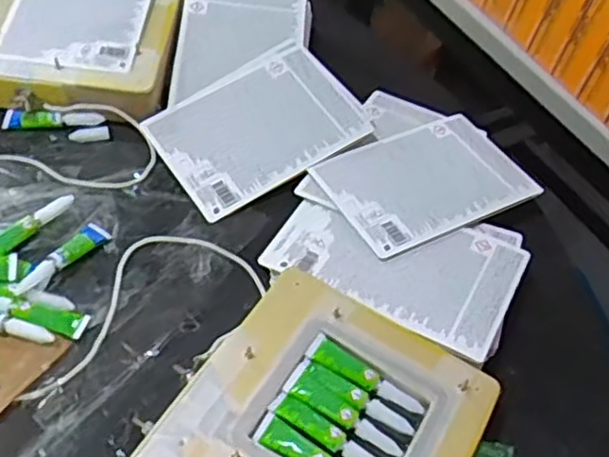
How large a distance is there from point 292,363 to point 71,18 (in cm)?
38.1

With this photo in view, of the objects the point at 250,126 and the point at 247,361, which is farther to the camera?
the point at 250,126

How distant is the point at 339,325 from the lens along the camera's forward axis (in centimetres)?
45.8

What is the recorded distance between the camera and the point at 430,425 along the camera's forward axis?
0.42 m

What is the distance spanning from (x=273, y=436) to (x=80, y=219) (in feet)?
0.78

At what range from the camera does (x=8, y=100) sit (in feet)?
1.89

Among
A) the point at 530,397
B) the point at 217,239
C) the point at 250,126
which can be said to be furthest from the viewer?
the point at 250,126

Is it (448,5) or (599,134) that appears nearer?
(599,134)

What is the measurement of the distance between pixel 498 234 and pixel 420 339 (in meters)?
0.13

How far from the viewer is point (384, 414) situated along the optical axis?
1.398 feet

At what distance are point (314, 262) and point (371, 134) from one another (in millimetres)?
152

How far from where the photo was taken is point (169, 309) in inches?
19.37

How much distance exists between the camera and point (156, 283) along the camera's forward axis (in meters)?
0.50

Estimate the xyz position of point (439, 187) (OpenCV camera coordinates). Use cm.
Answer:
(11.1, -3.4, 56.1)

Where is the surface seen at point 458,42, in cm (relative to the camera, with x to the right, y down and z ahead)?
(17.8, -21.5, 78.8)

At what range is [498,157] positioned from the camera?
0.59m

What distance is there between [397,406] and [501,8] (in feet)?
1.57

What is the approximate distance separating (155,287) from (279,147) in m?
0.16

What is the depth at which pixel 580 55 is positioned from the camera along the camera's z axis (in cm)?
65.6

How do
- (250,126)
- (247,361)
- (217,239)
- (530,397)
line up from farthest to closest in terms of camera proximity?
1. (250,126)
2. (217,239)
3. (530,397)
4. (247,361)

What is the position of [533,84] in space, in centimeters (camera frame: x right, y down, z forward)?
(23.6, -14.8, 70.1)

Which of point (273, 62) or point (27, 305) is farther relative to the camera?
point (273, 62)

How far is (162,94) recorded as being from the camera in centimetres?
60.6
